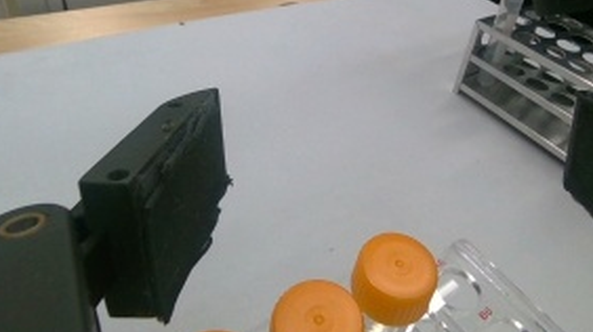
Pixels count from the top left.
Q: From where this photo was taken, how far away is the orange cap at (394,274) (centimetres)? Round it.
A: 11 centimetres
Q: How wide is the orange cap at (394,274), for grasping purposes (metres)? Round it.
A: 0.02 metres
